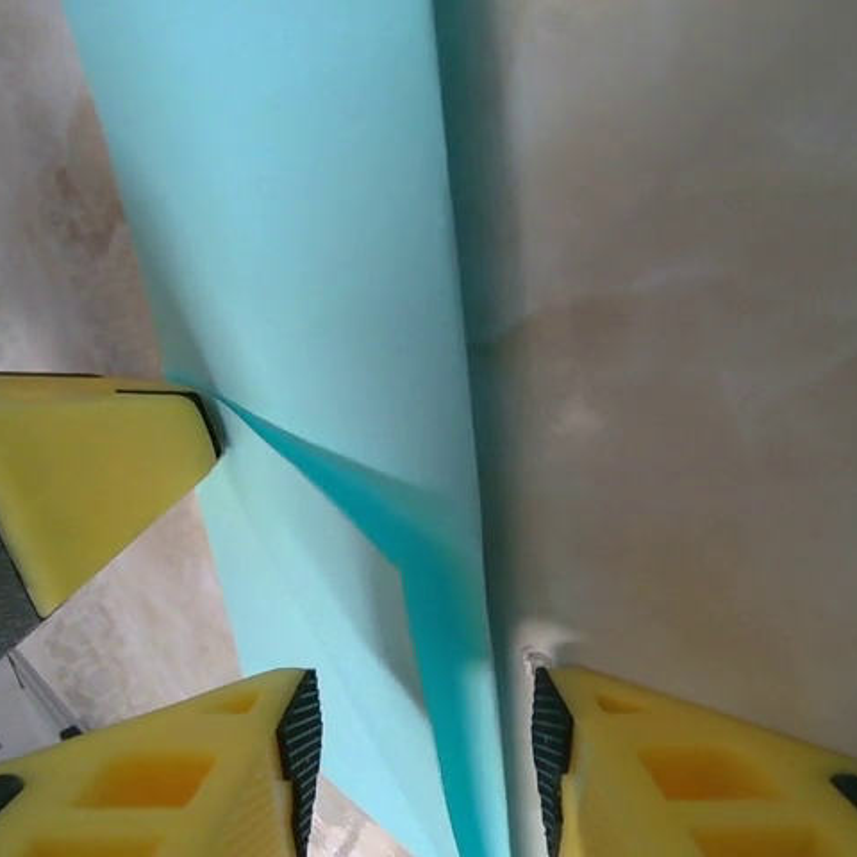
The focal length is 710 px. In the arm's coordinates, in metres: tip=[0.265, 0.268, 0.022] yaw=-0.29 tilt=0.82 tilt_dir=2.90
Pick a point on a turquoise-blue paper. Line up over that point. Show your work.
Turquoise-blue paper: pixel (274, 125)
Spot straight below the gripper: (486, 657)
Gap right in the picture ≈ -0.040 m
Gap up in the picture ≈ 0.068 m
Picture right, in the arm's axes = (cos(yaw), sin(yaw)) = (cos(-0.29), sin(-0.29)) = (0.958, -0.286)
Picture up, in the arm's axes = (-sin(yaw), cos(yaw)) = (0.286, 0.958)
Move = gap right · picture right + gap up · picture up = -0.040 · (0.958, -0.286) + 0.068 · (0.286, 0.958) = (-0.019, 0.077) m
Goal = tip + move = (0.265, 0.268) + (-0.019, 0.077) = (0.246, 0.345) m
Distance to move = √((-0.019)² + 0.077²) = 0.079 m
Already lined up (within 0.02 m)? 0.079 ≥ 0.02, so no
